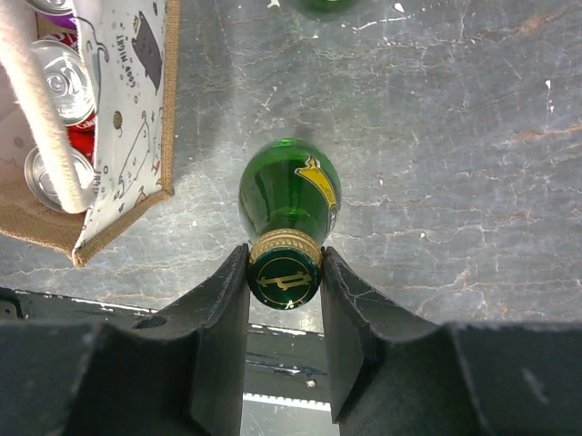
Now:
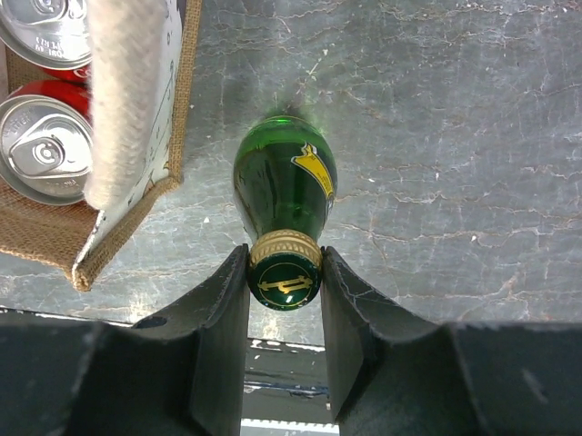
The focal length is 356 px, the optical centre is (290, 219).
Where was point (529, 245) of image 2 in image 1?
[476, 241]
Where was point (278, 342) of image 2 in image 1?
[261, 326]
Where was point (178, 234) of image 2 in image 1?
[173, 235]
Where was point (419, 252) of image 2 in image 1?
[374, 247]
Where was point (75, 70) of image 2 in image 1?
[77, 124]
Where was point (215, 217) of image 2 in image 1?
[201, 221]
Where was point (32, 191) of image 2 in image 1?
[54, 204]
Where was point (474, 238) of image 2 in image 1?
[423, 235]
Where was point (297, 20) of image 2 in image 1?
[250, 66]
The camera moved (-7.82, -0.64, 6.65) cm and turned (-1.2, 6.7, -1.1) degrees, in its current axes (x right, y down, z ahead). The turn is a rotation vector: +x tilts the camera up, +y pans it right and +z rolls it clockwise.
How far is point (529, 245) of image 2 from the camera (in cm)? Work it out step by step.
In image 1: (476, 241)
Lens distortion: small
With the camera's turn undone = (476, 241) rotated by (1.2, -6.7, 1.1) degrees = (425, 236)
Disparity in x = 425 − 529 = -104 px
Pixels from centre = 425 − 290 = 135 px
Depth = (focal length × move right − pixels from centre × move ahead) ÷ disparity = (356 × (-7.82) − 135 × 6.65) ÷ (-104) = (-2783.92 − 897.75) ÷ (-104) = -3681.67 ÷ (-104) = 35.4 cm
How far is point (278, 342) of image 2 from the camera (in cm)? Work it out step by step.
In image 1: (261, 326)
Lens distortion: small
With the camera's turn undone = (261, 326) rotated by (1.2, -6.7, 1.1) degrees = (217, 319)
Disparity in x = 217 − 278 = -61 px
Pixels from centre = 217 − 290 = -73 px
Depth = (focal length × move right − pixels from centre × move ahead) ÷ disparity = (356 × (-7.82) − (-73) × 6.65) ÷ (-61) = (-2783.92 − (-485.45)) ÷ (-61) = -2298.47 ÷ (-61) = 37.7 cm
